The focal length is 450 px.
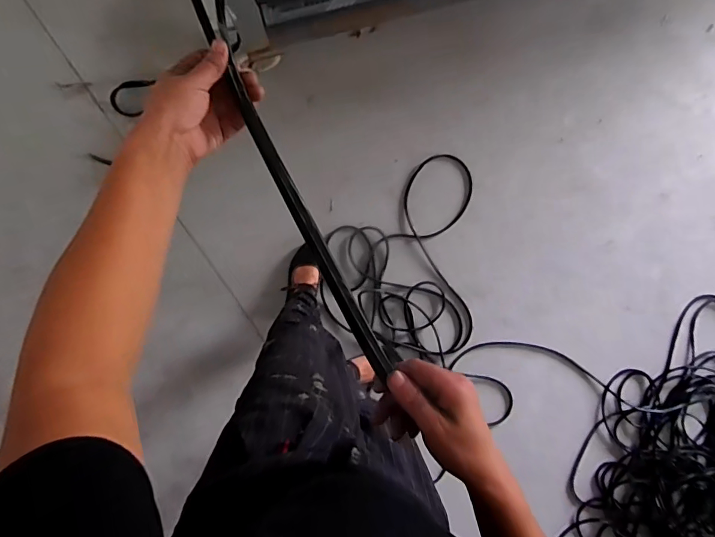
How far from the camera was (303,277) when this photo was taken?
4.434ft

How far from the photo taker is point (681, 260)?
1.45m

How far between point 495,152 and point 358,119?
1.495 feet

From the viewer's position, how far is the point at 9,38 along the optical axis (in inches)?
53.75

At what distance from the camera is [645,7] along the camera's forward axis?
137.7 centimetres

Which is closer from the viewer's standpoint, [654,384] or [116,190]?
[116,190]

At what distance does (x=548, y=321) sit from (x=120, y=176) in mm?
1392

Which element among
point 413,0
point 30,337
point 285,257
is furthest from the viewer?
point 285,257

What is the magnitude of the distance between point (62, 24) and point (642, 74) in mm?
1780

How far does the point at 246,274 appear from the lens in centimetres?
138.6

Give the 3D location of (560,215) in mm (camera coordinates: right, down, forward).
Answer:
(678, -175, 1457)

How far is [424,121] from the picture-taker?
4.527 ft

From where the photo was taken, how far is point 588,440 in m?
1.47

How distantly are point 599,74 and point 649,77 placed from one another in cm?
20.9

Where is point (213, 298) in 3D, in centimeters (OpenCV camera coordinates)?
(-45.9, 9.8, 150.0)

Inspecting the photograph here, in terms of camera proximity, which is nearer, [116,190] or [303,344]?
[116,190]

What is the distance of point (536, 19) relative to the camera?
1.32 meters

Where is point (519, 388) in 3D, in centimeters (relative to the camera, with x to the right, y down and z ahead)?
(55.8, 41.3, 151.7)

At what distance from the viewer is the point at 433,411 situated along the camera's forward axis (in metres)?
0.38

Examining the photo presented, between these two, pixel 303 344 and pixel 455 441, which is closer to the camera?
pixel 455 441

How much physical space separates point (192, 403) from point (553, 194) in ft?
4.38

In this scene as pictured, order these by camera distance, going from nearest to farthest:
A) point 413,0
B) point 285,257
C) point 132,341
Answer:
point 132,341
point 413,0
point 285,257

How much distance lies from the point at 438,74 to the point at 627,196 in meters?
0.75
